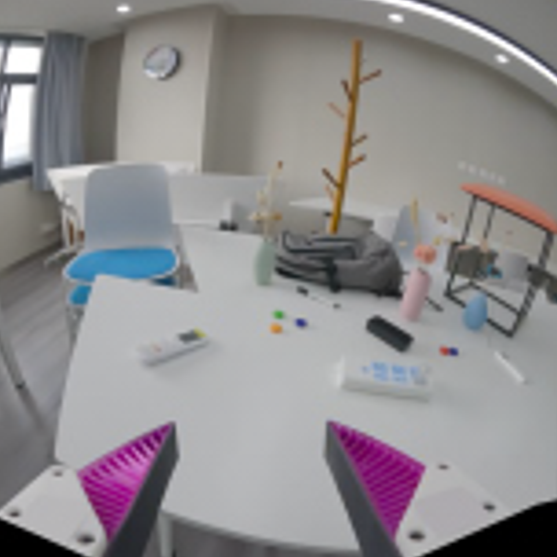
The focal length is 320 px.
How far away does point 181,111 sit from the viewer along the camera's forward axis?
100.99 inches

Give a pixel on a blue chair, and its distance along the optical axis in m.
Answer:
(122,265), 1.154 m

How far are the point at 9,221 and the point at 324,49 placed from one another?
3419 mm

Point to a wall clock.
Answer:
[163,60]

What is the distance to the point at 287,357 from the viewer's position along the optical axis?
2.298 ft

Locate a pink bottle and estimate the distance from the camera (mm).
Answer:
[423, 276], 895 mm

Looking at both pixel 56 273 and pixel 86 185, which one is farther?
pixel 56 273

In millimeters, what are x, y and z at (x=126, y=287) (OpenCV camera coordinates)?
(-456, 21, 892)

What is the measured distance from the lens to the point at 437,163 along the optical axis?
2.748 metres

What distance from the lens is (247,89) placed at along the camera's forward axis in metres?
2.764

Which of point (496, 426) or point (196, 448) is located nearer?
point (196, 448)

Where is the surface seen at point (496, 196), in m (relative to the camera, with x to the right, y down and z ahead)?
(0.766, -0.305, 0.897)

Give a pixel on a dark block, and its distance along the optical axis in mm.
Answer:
(390, 331), 806 mm

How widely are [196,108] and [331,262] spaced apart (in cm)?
229.0

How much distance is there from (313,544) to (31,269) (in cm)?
333.1

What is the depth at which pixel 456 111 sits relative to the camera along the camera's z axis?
248.9cm

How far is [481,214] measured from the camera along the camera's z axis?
2.826 meters

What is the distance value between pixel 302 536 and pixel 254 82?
10.900 feet

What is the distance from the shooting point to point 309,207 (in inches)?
101.24

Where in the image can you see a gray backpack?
(324, 258)

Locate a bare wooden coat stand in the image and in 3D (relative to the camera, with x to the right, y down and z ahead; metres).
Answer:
(353, 126), at (0.381, -0.757, 1.434)

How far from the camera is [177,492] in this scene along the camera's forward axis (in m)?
0.356

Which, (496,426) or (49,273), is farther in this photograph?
(49,273)
